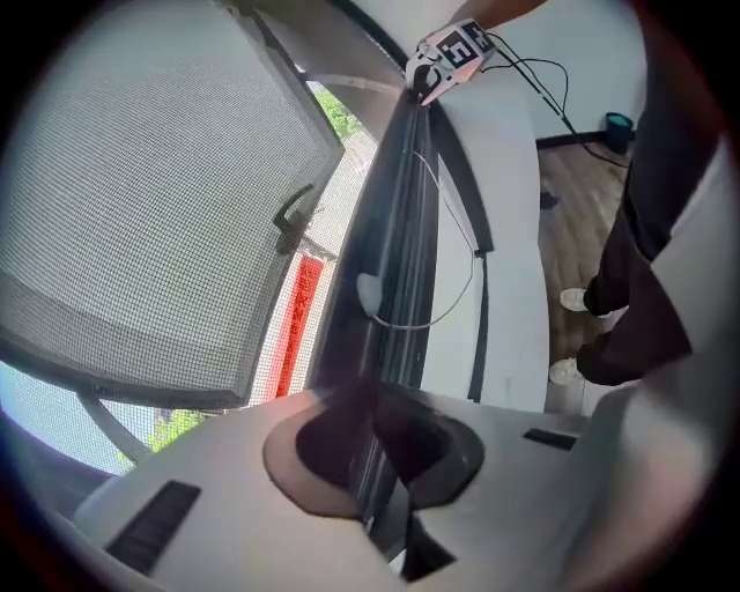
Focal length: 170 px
Depth reading at the spot at x=525, y=220, in centimeters? Number only.
64.9

How far into the scene is the spot at x=258, y=191, counting from the camera, in centimeters? Number only.
31.6

Give me the direct distance from the spot at x=513, y=186 to the spot at x=500, y=169. I need it in centimeters. Number only.
11.0

Quick one: depth of the spot at x=271, y=267, in centimeters? Number only.
36.2

From this vantage point, how far off is the spot at x=320, y=211, in centimeters? Number only.
43.7

i need the depth for the spot at x=228, y=287
I need it in centimeters. Number only.
28.9

